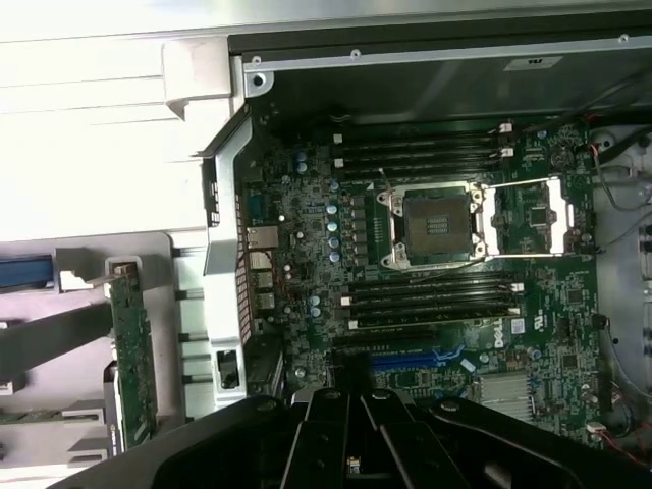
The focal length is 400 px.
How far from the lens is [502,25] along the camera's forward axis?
0.201 m

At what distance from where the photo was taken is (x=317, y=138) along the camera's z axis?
13.66 inches

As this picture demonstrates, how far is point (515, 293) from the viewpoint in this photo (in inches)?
13.60

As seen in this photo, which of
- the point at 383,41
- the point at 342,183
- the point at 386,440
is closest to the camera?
the point at 386,440

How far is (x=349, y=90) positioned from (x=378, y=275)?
0.532 feet

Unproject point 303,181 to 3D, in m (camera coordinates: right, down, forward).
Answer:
(-0.019, -0.059, 0.349)

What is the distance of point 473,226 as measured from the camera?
0.350m

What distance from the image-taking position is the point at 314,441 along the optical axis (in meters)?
0.083

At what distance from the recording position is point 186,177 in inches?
14.38

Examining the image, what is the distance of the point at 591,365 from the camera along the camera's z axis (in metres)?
0.359

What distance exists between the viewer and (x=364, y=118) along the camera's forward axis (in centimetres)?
33.2

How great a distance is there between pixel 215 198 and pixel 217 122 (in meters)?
0.039

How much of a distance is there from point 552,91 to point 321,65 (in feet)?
0.649

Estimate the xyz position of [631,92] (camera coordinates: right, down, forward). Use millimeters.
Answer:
(238, -122, 308)

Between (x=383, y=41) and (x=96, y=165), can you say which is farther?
(x=96, y=165)

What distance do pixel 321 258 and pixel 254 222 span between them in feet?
0.215

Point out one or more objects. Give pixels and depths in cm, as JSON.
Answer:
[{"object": "CPU socket", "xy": [438, 225], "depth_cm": 35.0}, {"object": "gpu", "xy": [133, 351], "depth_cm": 31.3}, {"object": "motherboard", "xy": [307, 234], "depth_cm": 35.0}]

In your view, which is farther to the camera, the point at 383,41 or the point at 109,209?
the point at 109,209
